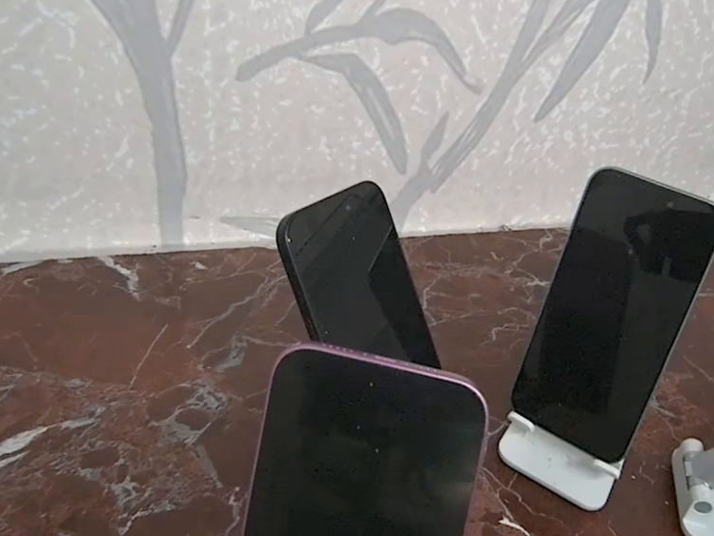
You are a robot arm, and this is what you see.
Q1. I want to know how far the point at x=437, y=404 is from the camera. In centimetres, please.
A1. 20.1

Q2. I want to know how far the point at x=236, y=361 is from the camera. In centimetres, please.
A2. 43.4

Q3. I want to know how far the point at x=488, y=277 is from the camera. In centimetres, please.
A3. 54.3

